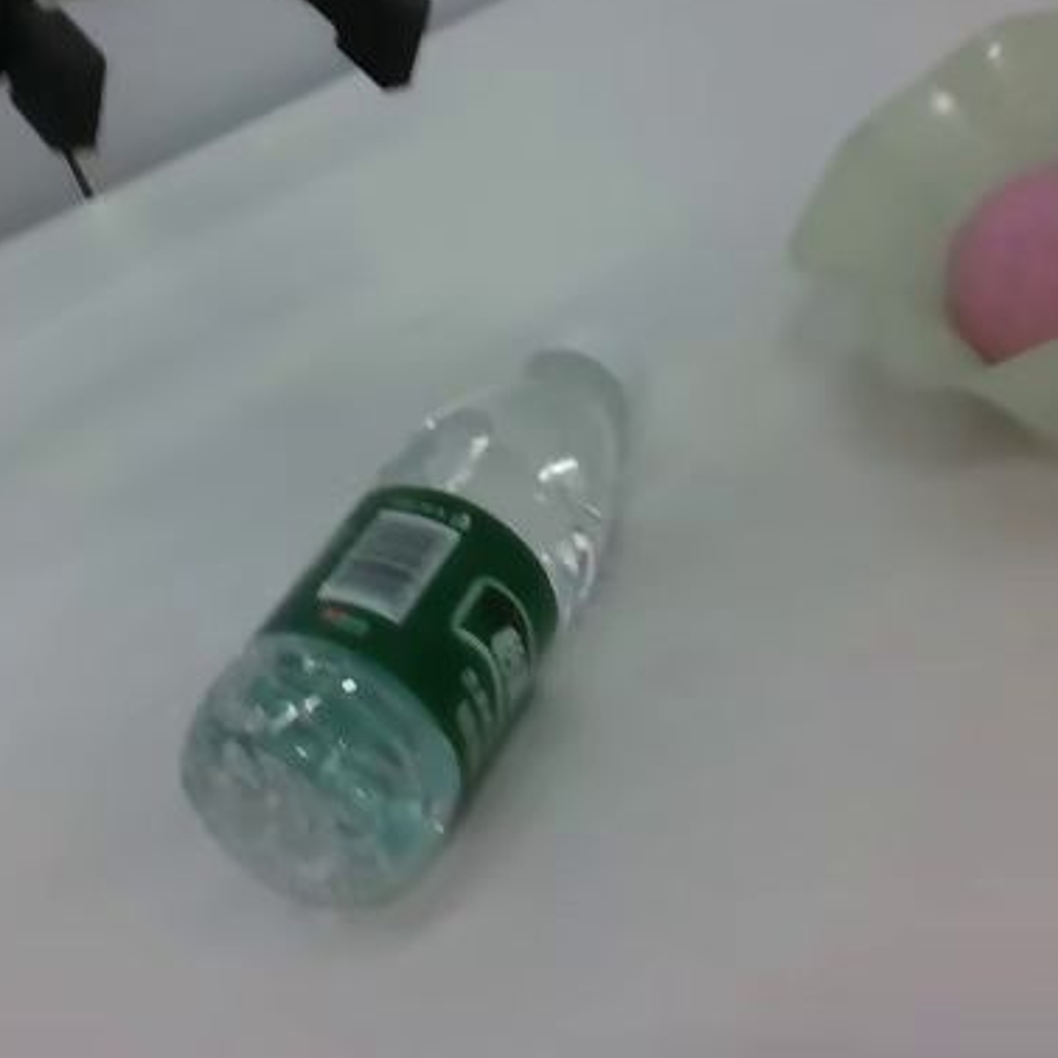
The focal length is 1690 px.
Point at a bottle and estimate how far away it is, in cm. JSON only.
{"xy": [340, 747], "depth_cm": 35.0}
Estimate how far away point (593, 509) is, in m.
0.42
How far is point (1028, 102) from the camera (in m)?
0.49
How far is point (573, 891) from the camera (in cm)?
36.1
